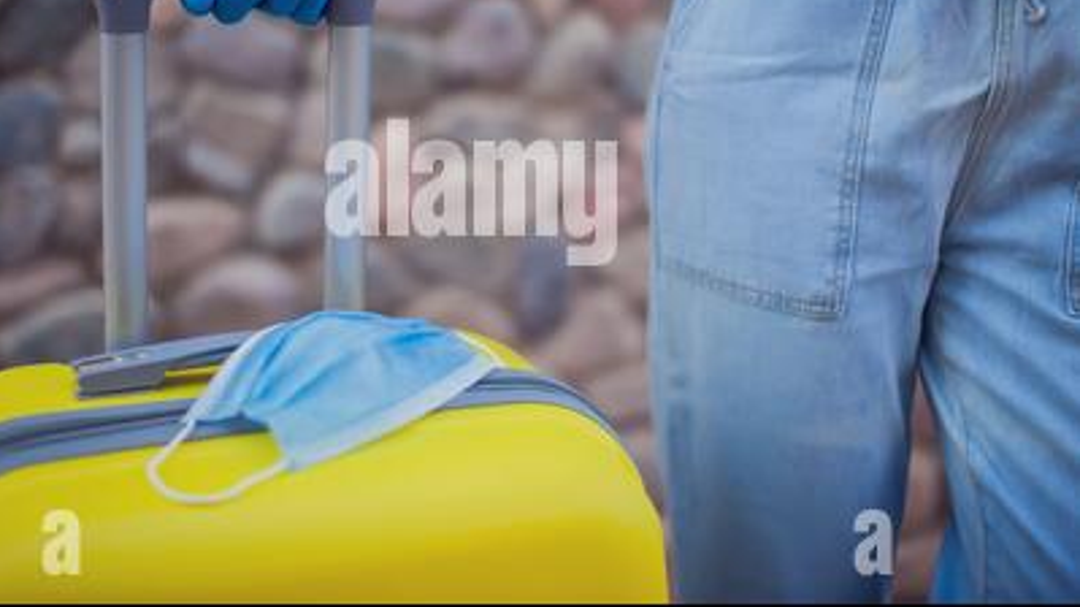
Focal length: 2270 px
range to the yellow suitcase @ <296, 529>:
112.4 cm
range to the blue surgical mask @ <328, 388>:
118.4 cm
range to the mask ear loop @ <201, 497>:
112.3 cm
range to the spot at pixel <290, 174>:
234.2 cm
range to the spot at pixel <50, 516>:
111.1 cm
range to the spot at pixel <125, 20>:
121.9 cm
